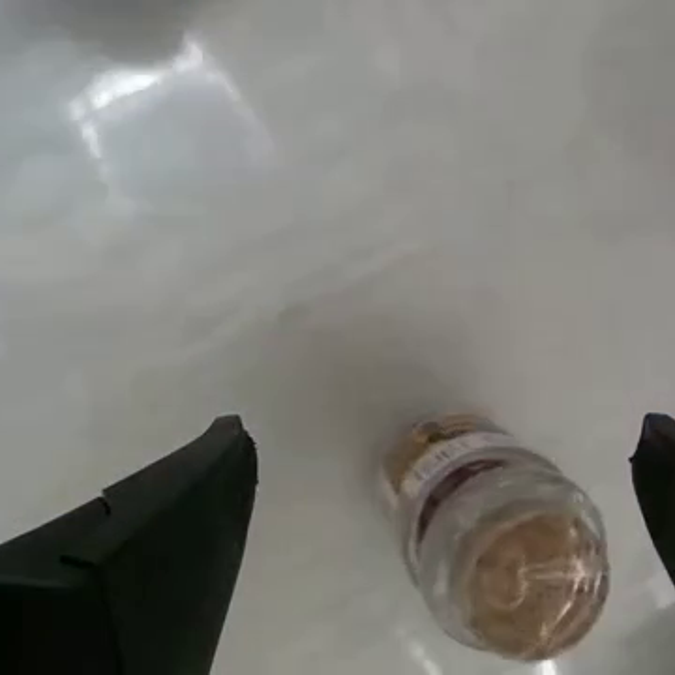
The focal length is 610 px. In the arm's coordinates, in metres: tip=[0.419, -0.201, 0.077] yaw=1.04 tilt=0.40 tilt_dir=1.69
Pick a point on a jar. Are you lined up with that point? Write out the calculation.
Jar: pixel (505, 535)
Where the gripper would land: (372, 400)
Gap right in the picture ≈ 0.010 m
Gap up in the picture ≈ -0.016 m
Picture right, in the arm's axes = (cos(yaw), sin(yaw)) = (cos(1.04), sin(1.04)) = (0.506, 0.862)
Picture up, in the arm's axes = (-sin(yaw), cos(yaw)) = (-0.862, 0.506)
Move = gap right × picture right + gap up × picture up = 0.010 × (0.506, 0.862) + (-0.016) × (-0.862, 0.506) = (0.019, 0.001) m
Goal = tip + move = (0.419, -0.201) + (0.019, 0.001) = (0.438, -0.200) m
Distance to move = √(0.019² + 0.001²) = 0.019 m
Lined up (within 0.02 m)? 0.019 < 0.02, so yes
